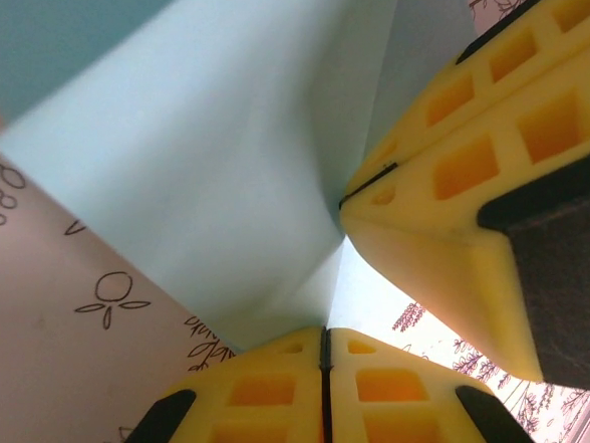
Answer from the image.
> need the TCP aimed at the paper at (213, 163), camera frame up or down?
up
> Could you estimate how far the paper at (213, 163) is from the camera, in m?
0.070
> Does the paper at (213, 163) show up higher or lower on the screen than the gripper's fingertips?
higher
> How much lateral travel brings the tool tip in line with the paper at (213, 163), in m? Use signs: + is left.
+0.020
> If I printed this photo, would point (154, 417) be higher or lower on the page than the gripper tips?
lower
